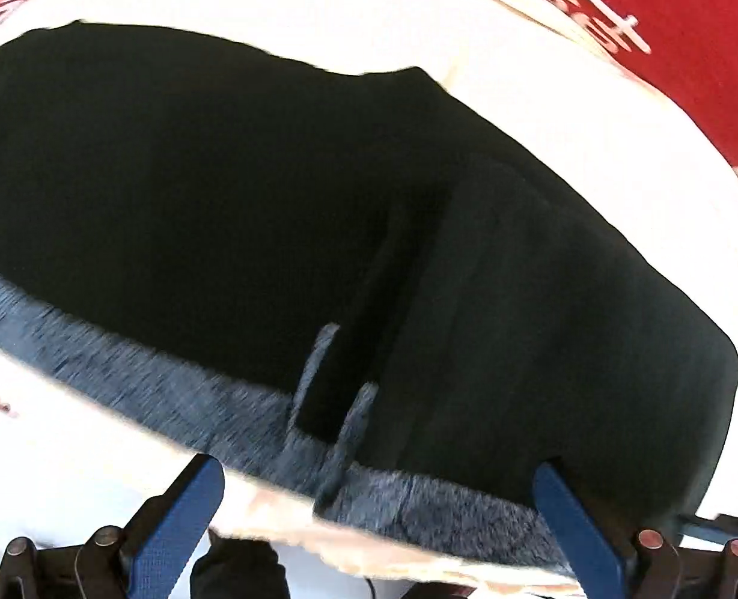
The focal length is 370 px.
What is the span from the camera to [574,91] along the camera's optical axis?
0.37 metres

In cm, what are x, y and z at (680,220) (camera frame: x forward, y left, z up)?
(36.2, -41.4, 12.4)

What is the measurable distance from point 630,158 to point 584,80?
0.432 ft

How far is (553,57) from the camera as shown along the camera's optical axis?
1.274 ft

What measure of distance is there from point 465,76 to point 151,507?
1.380ft

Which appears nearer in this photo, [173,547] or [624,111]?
[173,547]

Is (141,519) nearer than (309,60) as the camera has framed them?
Yes

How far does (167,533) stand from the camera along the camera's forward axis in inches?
2.76

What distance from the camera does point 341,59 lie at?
12.05 inches

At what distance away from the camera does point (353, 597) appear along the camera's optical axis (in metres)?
0.57

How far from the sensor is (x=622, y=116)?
380 mm

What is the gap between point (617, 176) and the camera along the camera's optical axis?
34.0cm

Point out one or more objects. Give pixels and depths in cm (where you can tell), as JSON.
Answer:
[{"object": "mottled blue-grey waistband", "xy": [145, 373]}, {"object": "cream cloth", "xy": [583, 121], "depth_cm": 35.5}]

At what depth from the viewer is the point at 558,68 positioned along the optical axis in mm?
380

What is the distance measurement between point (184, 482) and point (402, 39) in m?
0.42

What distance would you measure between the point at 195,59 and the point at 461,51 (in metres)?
0.28

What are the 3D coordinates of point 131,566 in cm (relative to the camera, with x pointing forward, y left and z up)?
(5.2, 5.3, -5.5)
